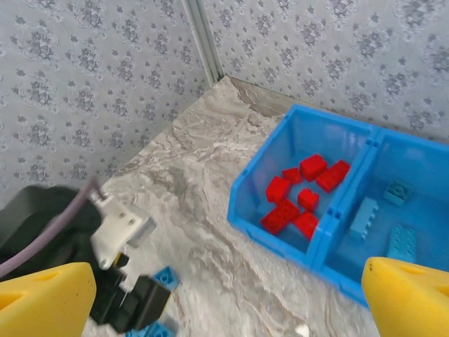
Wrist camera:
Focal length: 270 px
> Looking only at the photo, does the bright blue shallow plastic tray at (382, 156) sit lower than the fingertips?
No.
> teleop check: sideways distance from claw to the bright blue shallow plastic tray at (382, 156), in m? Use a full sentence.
Lining my fingers up with the bright blue shallow plastic tray at (382, 156) takes a sideways move of 0.259 metres to the right.
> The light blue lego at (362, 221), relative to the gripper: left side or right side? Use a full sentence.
For alignment with the light blue lego at (362, 221), the direction of travel is right.
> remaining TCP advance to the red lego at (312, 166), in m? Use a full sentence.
The along-axis distance from the fingertips to the red lego at (312, 166) works out to 0.389 metres.
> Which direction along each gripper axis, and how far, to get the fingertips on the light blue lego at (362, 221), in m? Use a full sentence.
Move the gripper 0.213 metres to the right, 0.183 metres down and 0.278 metres forward.
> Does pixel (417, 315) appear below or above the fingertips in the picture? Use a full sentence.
In the picture, pixel (417, 315) is below the fingertips.
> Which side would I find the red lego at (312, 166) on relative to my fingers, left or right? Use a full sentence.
To center on the red lego at (312, 166), the arm must translate right.
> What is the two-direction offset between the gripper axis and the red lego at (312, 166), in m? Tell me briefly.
Go 0.161 metres to the right and 0.140 metres down.
